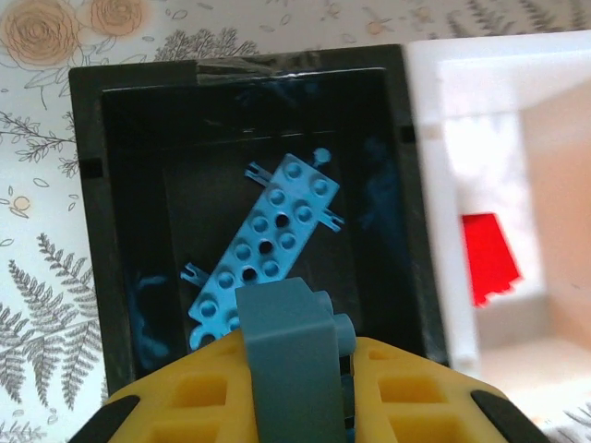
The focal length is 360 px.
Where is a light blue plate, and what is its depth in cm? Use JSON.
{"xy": [268, 249], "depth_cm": 18.6}
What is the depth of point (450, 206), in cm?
13.5
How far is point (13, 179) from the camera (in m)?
0.188
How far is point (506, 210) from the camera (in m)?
0.223
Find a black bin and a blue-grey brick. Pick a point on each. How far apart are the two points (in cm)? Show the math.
Black bin: at (92, 231), depth ≈ 11.8 cm
Blue-grey brick: at (291, 351), depth ≈ 6.9 cm
Difference in the image plane ≈ 7.0 cm
Depth difference = 11.8 − 6.9 = 4.9 cm
Straight-line distance = √(difference in the image plane² + depth difference²) = √(7.0² + 4.9²) = 8.5 cm
